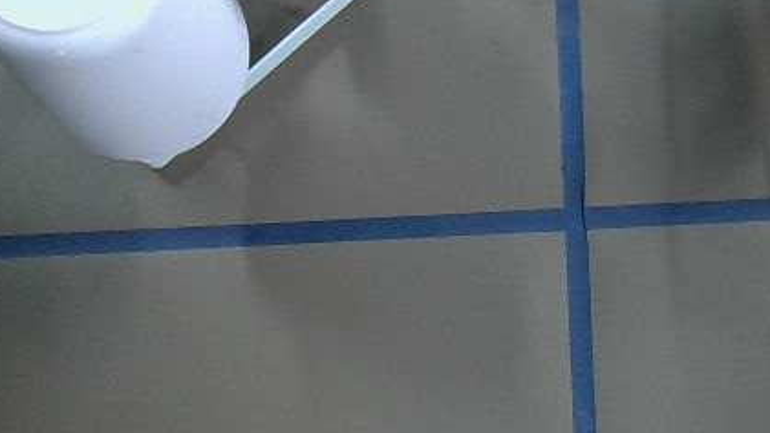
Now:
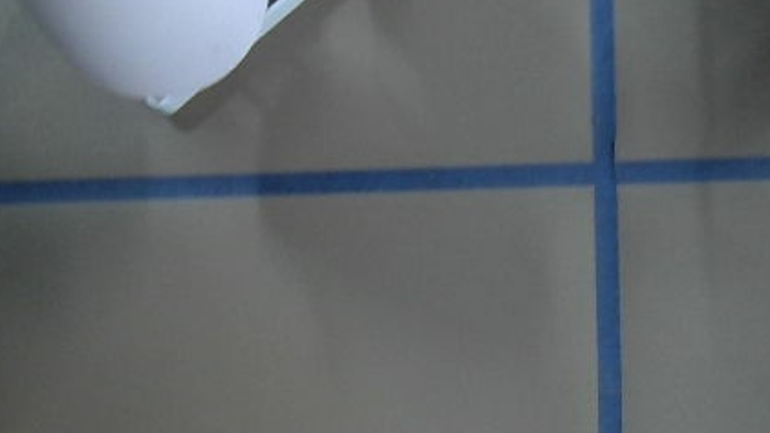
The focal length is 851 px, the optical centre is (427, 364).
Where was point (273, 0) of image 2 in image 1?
[255, 60]
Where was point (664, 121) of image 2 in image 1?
[632, 168]
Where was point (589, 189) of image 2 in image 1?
[561, 234]
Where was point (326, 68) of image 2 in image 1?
[307, 123]
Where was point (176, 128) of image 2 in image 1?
[164, 182]
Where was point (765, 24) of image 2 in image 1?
[726, 74]
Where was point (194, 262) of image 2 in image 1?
[183, 309]
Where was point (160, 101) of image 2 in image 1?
[147, 160]
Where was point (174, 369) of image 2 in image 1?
[164, 414]
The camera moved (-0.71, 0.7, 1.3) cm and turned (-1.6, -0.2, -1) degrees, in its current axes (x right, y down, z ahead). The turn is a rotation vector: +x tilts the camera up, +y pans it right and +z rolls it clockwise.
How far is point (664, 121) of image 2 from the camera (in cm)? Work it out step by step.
Match in image 1: (632, 168)
Lens distortion: small
Corrected for the turn = (632, 168) rotated by (1.6, 0.2, 1) degrees = (640, 146)
Disparity in y = 146 - 121 = 25 px
Pixels from centre = 146 - 364 = -218 px
Depth = (focal length * move down - pixels from centre * move ahead) / disparity = (851 * 0.7 - (-218) * 1.3) / 25 = (595.7 - (-283.4)) / 25 = 879.1 / 25 = 35.2 cm
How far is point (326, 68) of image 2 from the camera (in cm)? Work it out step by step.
Match in image 1: (307, 123)
Lens distortion: small
Corrected for the turn = (307, 123) rotated by (1.6, 0.2, 1) degrees = (313, 95)
Disparity in y = 95 - 68 = 27 px
Pixels from centre = 95 - 364 = -269 px
Depth = (focal length * move down - pixels from centre * move ahead) / disparity = (851 * 0.7 - (-269) * 1.3) / 27 = (595.7 - (-349.7)) / 27 = 945.4 / 27 = 35.0 cm
